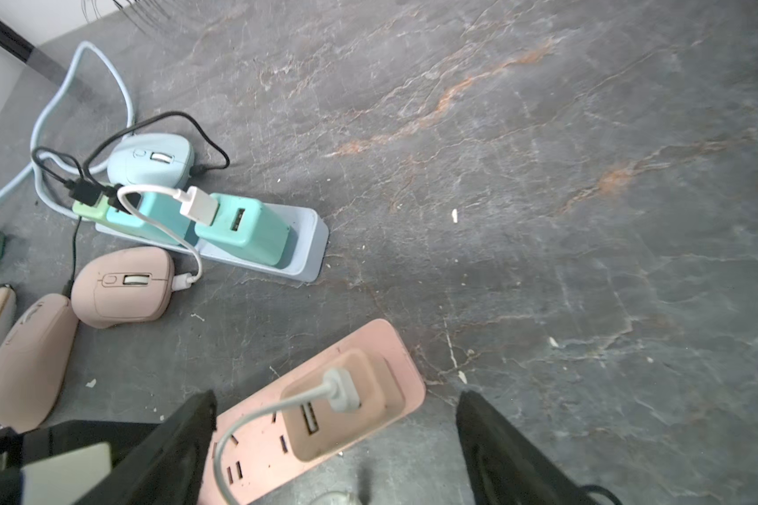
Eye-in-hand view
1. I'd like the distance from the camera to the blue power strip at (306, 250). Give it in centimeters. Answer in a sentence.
Looking through the camera, the blue power strip at (306, 250) is about 19.1 centimeters away.
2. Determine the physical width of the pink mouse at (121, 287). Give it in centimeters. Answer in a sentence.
Side to side, the width of the pink mouse at (121, 287) is about 5.8 centimeters.
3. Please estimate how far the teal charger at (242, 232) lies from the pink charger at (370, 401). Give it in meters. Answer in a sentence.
The estimated distance from the pink charger at (370, 401) to the teal charger at (242, 232) is 0.096 meters.
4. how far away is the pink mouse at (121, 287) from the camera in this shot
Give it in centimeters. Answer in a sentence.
The distance between the lens and the pink mouse at (121, 287) is 23.5 centimeters.
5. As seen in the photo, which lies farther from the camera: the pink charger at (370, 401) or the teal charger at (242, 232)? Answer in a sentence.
From the camera's viewpoint, the farther of the pink charger at (370, 401) and the teal charger at (242, 232) is the teal charger.
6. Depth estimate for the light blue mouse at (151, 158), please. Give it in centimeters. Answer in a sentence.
The distance from the camera to the light blue mouse at (151, 158) is 27.8 centimeters.
